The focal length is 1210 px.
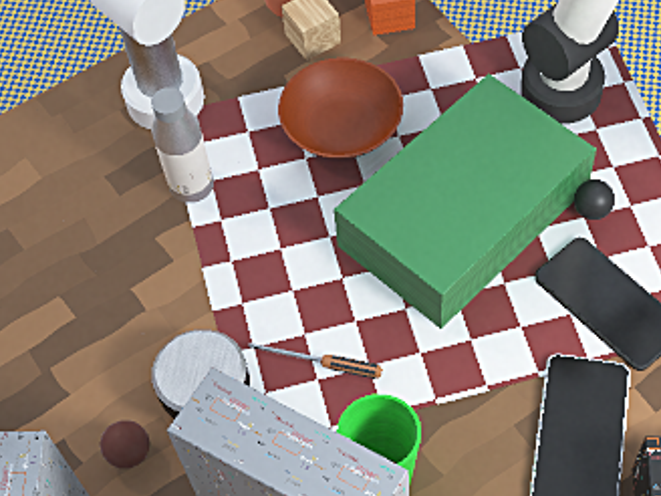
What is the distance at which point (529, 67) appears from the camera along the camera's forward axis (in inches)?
49.20

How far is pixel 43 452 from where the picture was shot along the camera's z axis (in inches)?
36.23

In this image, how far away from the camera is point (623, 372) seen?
109.0 centimetres

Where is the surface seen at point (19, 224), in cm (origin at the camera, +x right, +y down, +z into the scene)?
(-30.8, -2.2, 122.9)

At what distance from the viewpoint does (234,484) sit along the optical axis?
2.948 feet

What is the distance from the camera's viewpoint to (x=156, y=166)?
4.124 feet

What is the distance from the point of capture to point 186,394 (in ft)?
3.54

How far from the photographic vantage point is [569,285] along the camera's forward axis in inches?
44.95

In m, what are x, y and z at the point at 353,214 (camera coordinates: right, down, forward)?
(0.022, -0.031, 1.130)

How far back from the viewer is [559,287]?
114.1 cm

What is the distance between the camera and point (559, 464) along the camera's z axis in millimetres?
1047
